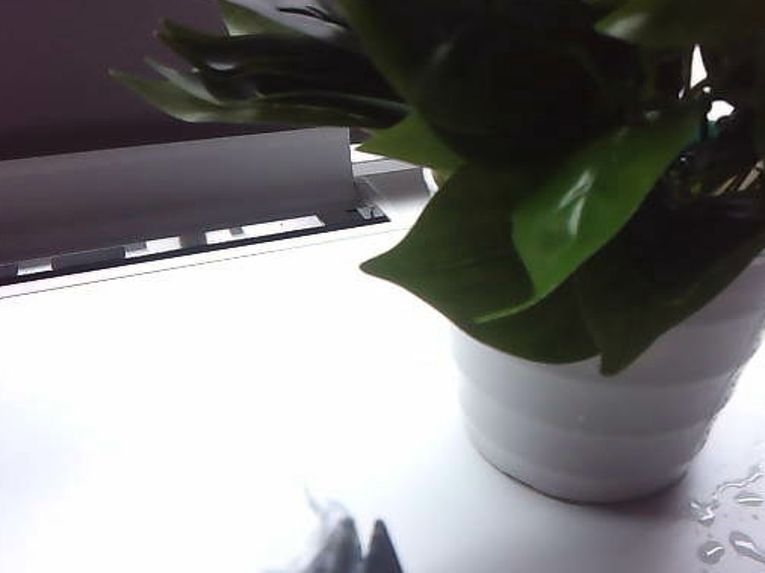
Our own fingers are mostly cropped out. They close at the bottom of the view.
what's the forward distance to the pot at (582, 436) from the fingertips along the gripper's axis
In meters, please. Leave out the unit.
0.146

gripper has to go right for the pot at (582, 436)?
Yes

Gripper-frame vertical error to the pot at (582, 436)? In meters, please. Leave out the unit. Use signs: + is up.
-0.112

